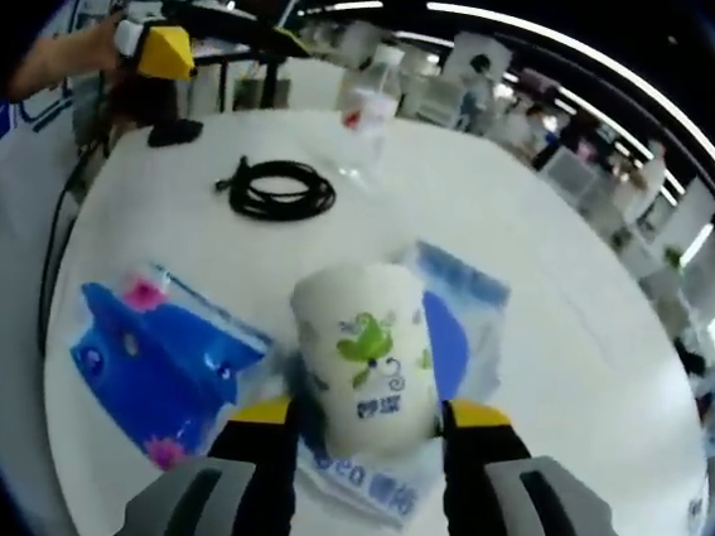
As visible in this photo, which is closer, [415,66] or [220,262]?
[220,262]

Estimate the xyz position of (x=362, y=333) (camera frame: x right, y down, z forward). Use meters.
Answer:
(0.002, 0.025, 0.101)

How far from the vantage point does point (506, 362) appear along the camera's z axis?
19.5 cm

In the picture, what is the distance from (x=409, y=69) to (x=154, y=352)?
536.1 centimetres

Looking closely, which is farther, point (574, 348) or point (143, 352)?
point (574, 348)

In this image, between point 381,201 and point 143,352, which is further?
point 381,201

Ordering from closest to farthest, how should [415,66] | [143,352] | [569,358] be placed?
[143,352]
[569,358]
[415,66]

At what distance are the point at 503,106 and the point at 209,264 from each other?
11.101ft

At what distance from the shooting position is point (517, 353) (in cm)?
20.4

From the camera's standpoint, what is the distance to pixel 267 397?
12.1 cm

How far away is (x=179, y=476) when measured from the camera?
0.140ft

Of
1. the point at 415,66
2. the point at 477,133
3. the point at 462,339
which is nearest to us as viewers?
the point at 462,339

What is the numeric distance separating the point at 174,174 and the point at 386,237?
0.27m

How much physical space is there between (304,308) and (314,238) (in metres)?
0.13

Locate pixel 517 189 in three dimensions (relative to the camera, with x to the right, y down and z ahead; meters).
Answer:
(0.379, -0.193, 0.537)

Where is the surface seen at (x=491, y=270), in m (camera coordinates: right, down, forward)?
(0.152, 0.001, 0.277)

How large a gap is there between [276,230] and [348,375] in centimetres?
17.5

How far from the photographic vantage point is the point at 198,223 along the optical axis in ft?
0.71

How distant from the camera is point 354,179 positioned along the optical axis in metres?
0.34

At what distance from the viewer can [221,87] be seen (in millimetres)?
1091

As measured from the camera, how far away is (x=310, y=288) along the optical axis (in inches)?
4.56

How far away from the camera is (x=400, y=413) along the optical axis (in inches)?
3.34

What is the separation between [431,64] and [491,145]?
452.6 centimetres
